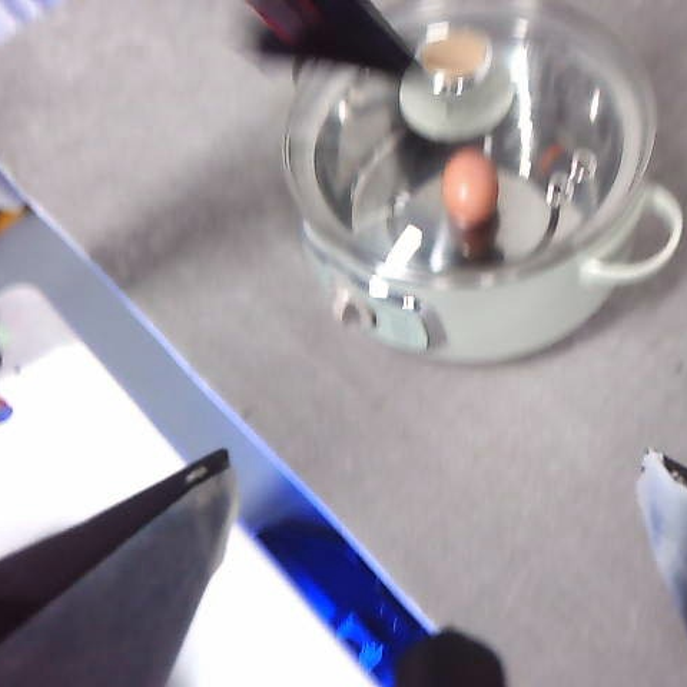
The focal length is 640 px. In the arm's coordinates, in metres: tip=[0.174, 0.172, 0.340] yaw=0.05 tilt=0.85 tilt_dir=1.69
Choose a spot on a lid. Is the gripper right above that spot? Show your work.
Lid: pixel (571, 86)
Where the gripper would land: (467, 609)
Gap right in the image ~ 0.076 m
Gap up in the image ~ 0.324 m
Image right, in the arm's axes = (cos(yaw), sin(yaw)) = (cos(0.05), sin(0.05)) = (0.999, 0.050)
Image up, in the arm's axes = (-sin(yaw), cos(yaw)) = (-0.050, 0.999)
Move = gap right * image right + gap up * image up = 0.076 * (0.999, 0.050) + 0.324 * (-0.050, 0.999) = (0.060, 0.327) m
Target = tip + move = (0.174, 0.172) + (0.060, 0.327) = (0.234, 0.499) m
Length of the move = sqrt(0.060**2 + 0.327**2) = 0.332 m
Lined up (within 0.02 m)? 0.332 >= 0.02, so no
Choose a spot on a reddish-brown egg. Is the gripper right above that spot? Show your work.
Reddish-brown egg: pixel (470, 188)
Where the gripper would land: (467, 609)
Gap right in the image ~ 0.005 m
Gap up in the image ~ 0.269 m
Image right, in the arm's axes = (cos(yaw), sin(yaw)) = (cos(0.05), sin(0.05)) = (0.999, 0.050)
Image up, in the arm's axes = (-sin(yaw), cos(yaw)) = (-0.050, 0.999)
Move = gap right * image right + gap up * image up = 0.005 * (0.999, 0.050) + 0.269 * (-0.050, 0.999) = (-0.008, 0.269) m
Target = tip + move = (0.174, 0.172) + (-0.008, 0.269) = (0.166, 0.441) m
Length of the move = sqrt((-0.008)**2 + 0.269**2) = 0.269 m
Lined up (within 0.02 m)? 0.269 >= 0.02, so no
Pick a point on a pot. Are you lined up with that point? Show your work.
Pot: pixel (500, 322)
Where the gripper would land: (467, 609)
Gap right in the image ~ 0.024 m
Gap up in the image ~ 0.162 m
Image right, in the arm's axes = (cos(yaw), sin(yaw)) = (cos(0.05), sin(0.05)) = (0.999, 0.050)
Image up, in the arm's axes = (-sin(yaw), cos(yaw)) = (-0.050, 0.999)
Move = gap right * image right + gap up * image up = 0.024 * (0.999, 0.050) + 0.162 * (-0.050, 0.999) = (0.016, 0.163) m
Target = tip + move = (0.174, 0.172) + (0.016, 0.163) = (0.190, 0.335) m
Length of the move = sqrt(0.016**2 + 0.163**2) = 0.164 m
Lined up (within 0.02 m)? 0.164 >= 0.02, so no
